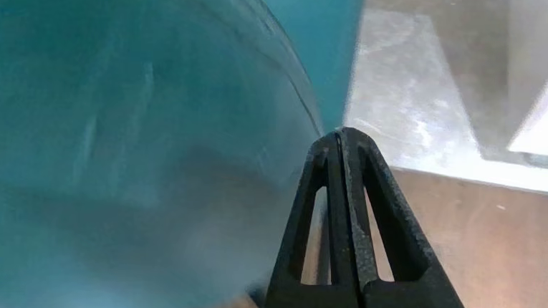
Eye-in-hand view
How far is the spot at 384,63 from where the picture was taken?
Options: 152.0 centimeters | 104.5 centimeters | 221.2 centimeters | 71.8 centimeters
104.5 centimeters
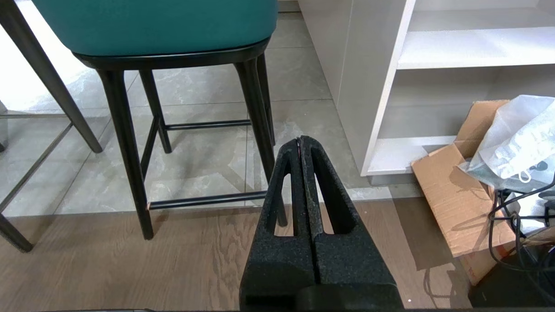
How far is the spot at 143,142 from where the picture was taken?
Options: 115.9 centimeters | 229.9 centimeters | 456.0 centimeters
115.9 centimeters
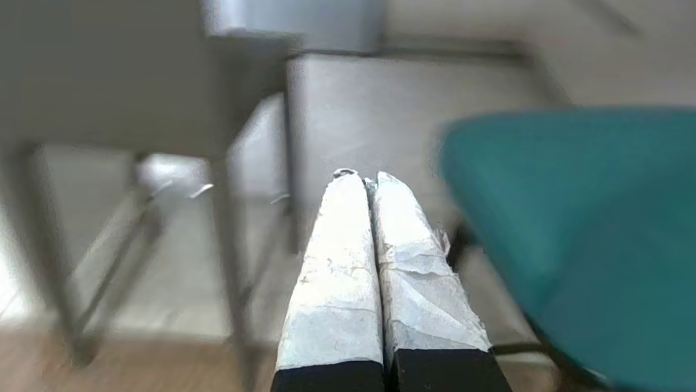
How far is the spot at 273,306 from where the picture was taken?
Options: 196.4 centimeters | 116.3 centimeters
116.3 centimeters
